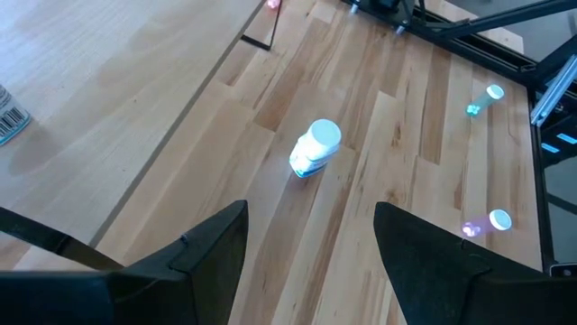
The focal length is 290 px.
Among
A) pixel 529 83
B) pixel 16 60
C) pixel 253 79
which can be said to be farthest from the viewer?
pixel 529 83

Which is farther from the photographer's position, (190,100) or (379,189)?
(379,189)

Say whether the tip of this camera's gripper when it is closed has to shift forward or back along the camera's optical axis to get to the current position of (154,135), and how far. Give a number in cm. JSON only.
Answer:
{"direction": "forward", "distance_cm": 12.0}

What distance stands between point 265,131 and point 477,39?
0.53 meters

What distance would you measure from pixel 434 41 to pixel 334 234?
1.596 ft

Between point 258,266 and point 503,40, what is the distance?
751mm

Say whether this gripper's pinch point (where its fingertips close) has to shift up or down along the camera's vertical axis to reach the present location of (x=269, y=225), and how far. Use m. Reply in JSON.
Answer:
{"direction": "down", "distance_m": 0.057}

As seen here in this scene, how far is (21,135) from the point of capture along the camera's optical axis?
0.21 m

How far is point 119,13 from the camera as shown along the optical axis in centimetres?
27.4

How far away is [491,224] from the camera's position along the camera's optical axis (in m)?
0.38

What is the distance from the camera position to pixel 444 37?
0.60 meters

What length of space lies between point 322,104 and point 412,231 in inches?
16.17

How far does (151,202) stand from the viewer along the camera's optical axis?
0.35 meters

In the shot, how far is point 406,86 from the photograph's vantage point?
0.54 metres

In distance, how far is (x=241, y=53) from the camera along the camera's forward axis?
482 mm

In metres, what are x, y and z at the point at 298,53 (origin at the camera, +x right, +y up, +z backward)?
(0.014, 0.196, -0.513)

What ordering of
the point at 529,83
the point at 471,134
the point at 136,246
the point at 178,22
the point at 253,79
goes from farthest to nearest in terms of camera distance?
the point at 529,83 → the point at 471,134 → the point at 253,79 → the point at 136,246 → the point at 178,22

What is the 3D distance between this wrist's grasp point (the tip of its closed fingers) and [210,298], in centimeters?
5.2

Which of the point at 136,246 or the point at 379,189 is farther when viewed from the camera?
the point at 379,189

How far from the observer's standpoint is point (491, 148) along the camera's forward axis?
0.52 metres

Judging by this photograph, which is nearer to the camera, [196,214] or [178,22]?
[178,22]

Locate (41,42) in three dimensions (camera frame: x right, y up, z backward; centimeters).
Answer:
(-20.9, 10.3, -24.3)

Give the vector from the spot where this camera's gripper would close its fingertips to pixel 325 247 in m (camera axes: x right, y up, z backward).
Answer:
(0.034, -0.086, -0.264)

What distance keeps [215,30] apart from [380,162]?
297 mm

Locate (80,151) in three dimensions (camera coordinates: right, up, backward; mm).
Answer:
(-154, 10, -212)

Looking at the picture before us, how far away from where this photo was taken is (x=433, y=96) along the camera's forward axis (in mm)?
545

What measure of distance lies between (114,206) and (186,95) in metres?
0.11
